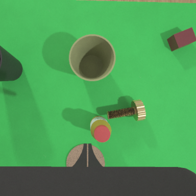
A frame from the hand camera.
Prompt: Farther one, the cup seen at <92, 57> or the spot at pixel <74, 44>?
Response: the cup seen at <92, 57>

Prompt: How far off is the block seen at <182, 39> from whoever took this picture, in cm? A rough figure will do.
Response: 34 centimetres

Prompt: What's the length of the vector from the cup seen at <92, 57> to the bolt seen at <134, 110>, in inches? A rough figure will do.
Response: 6 inches

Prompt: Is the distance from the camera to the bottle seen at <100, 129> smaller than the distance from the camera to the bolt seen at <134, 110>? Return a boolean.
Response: true

